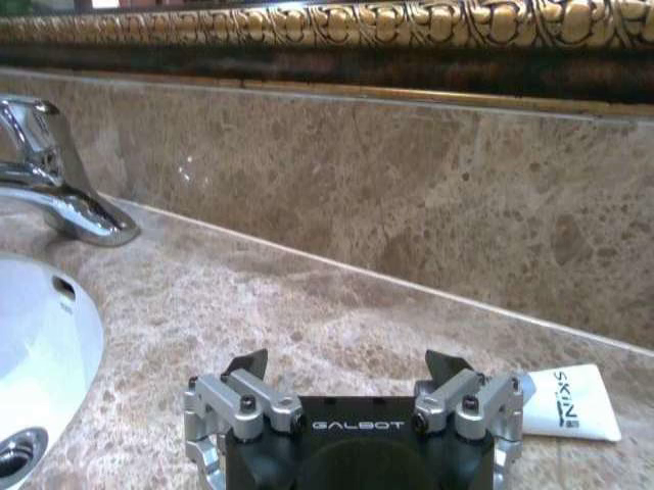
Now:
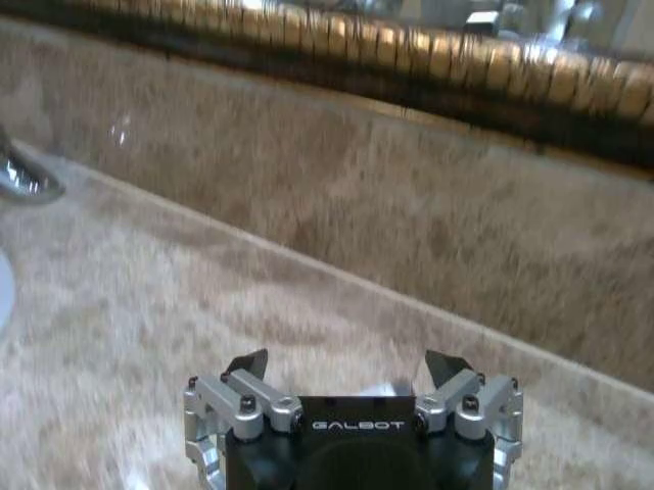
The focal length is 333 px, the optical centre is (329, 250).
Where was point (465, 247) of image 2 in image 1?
[603, 247]
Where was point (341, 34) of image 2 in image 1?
[447, 17]
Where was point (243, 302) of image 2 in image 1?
[338, 331]
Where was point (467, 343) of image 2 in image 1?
[614, 364]
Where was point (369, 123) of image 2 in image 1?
[475, 116]
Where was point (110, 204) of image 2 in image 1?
[184, 240]
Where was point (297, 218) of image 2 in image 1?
[386, 234]
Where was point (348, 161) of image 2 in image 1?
[449, 163]
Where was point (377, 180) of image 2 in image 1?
[485, 180]
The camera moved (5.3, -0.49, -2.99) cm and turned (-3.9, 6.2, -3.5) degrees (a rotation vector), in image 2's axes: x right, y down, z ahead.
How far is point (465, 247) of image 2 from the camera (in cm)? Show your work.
In image 1: (603, 247)
Lens distortion: small
Corrected for the turn = (603, 247) rotated by (3.9, -6.2, 3.5) degrees = (548, 240)
Parallax in x = 548 - 465 = 83 px
Pixels from centre = 548 - 329 = 219 px
Depth = (focal length × move right - pixels from centre × move ahead) / parallax = (333 × 5.3 - 219 × (-2.99)) / 83 = (1764.9 - (-654.81)) / 83 = 2419.71 / 83 = 29.2 cm
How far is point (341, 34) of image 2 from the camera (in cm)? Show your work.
In image 1: (447, 17)
Lens distortion: small, but non-square pixels can throw off triangulation
Estimated depth ≈ 25.3 cm
